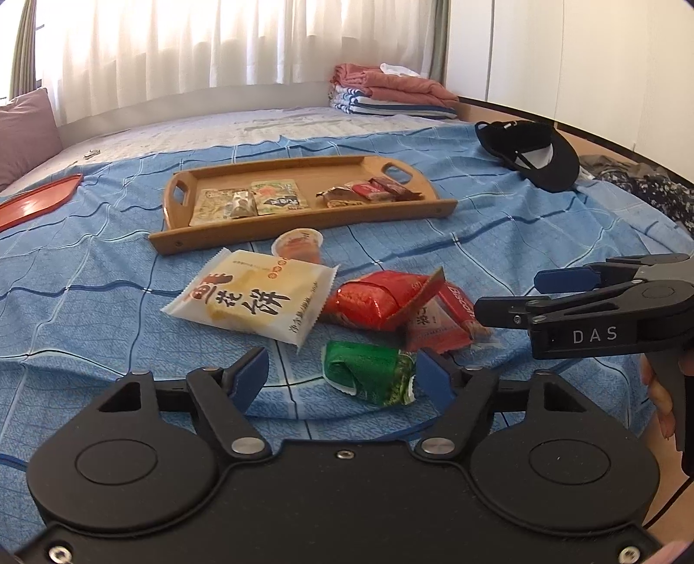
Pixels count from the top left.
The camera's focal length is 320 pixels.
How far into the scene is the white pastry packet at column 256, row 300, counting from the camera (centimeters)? The camera is separated from the white pastry packet at column 256, row 300 by 21.6 cm.
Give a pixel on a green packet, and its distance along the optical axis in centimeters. column 368, row 374, 17.2 cm
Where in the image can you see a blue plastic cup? No blue plastic cup in view, so I can't say.
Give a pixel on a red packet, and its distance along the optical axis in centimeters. column 373, row 300, 19.6 cm
